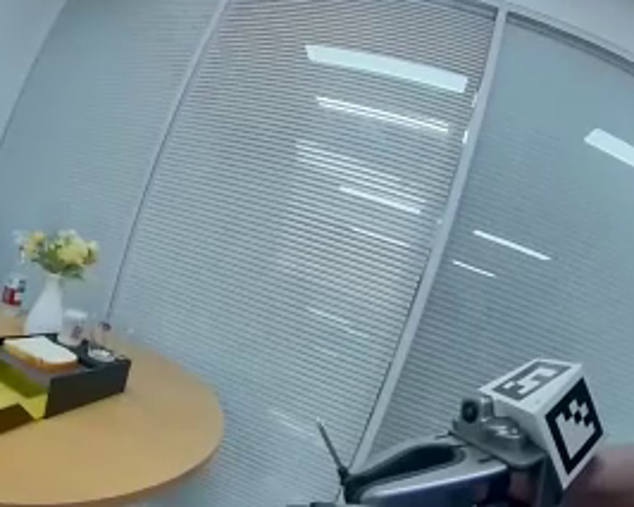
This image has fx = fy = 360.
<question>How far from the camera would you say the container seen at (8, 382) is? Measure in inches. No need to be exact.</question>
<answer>Roughly 21 inches.</answer>
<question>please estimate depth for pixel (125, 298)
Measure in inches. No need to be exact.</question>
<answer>Depth: 51 inches.</answer>
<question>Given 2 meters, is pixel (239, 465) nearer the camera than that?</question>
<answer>yes</answer>
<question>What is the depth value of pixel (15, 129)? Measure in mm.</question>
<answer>Roughly 1592 millimeters.</answer>
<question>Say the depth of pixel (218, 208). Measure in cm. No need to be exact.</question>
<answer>Pixel (218, 208) sits about 129 centimeters away.</answer>
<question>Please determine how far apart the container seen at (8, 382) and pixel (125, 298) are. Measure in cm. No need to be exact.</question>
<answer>I'd say 79 centimeters.</answer>
